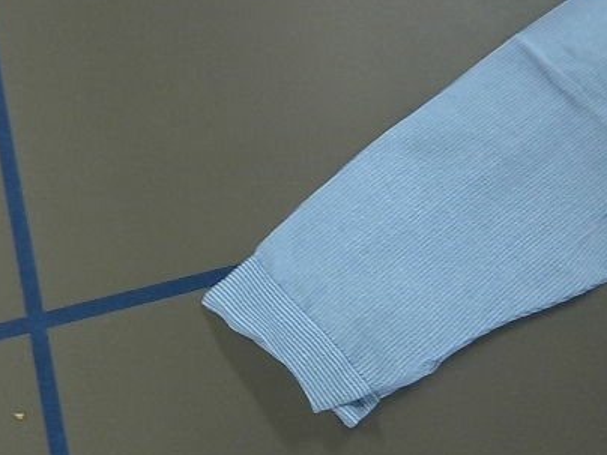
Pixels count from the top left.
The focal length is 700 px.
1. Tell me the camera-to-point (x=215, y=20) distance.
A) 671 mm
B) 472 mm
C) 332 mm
B) 472 mm
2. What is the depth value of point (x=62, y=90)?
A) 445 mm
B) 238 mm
A) 445 mm
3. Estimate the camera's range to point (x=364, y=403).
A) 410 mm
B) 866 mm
A) 410 mm
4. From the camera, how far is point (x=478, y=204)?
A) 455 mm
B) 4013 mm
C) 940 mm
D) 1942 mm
A) 455 mm
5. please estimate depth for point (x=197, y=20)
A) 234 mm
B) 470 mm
B) 470 mm
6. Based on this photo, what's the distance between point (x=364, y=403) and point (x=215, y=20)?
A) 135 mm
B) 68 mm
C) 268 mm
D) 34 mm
C) 268 mm
